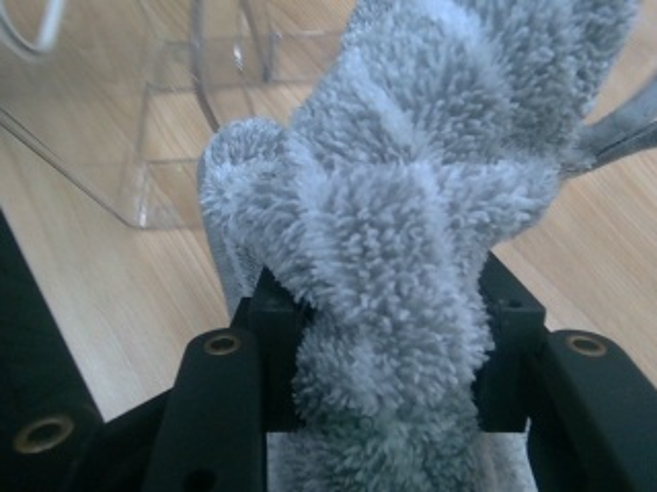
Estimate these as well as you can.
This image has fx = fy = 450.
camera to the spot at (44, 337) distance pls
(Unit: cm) 33.9 cm
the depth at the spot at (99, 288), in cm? 25.6 cm
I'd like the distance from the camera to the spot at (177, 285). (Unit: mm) 253 mm
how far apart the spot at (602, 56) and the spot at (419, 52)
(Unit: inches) 1.2 in
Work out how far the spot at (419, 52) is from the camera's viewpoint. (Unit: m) 0.076 m
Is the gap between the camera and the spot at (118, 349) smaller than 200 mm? no
